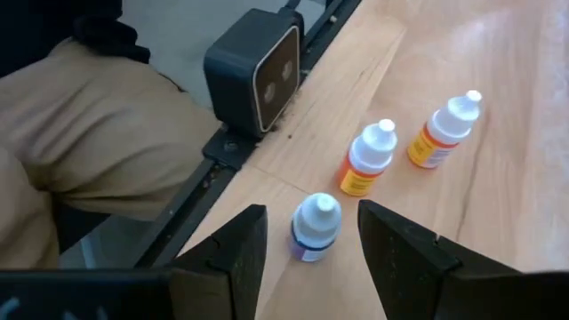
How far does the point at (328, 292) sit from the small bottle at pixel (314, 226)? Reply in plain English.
The estimated distance from the point at (328, 292) to the small bottle at pixel (314, 226) is 38 millimeters.
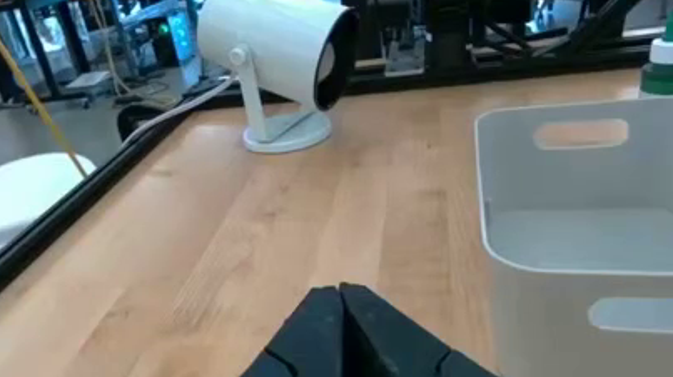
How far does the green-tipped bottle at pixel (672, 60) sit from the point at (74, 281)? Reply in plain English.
The estimated distance from the green-tipped bottle at pixel (672, 60) to the point at (74, 281) is 505 millimeters.
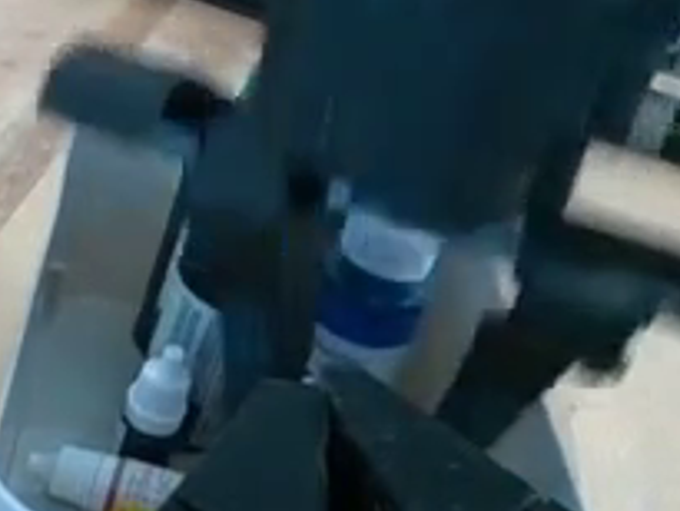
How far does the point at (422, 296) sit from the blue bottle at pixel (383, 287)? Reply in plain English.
The estimated distance from the point at (422, 296) to the blue bottle at pixel (383, 287) is 13 millimeters.
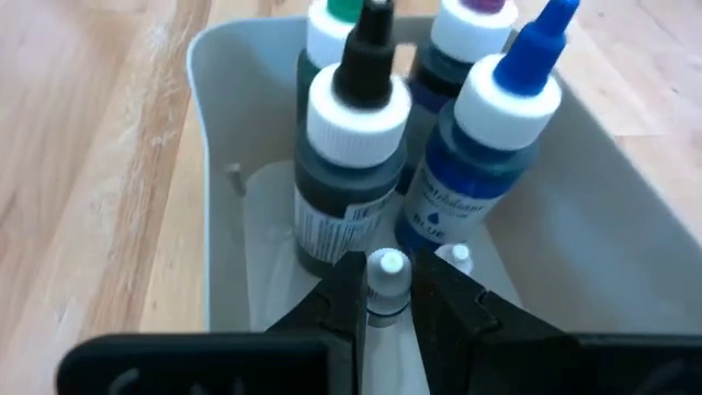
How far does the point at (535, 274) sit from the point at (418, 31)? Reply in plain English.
The estimated distance from the point at (535, 274) to the point at (418, 31) is 117 millimeters.
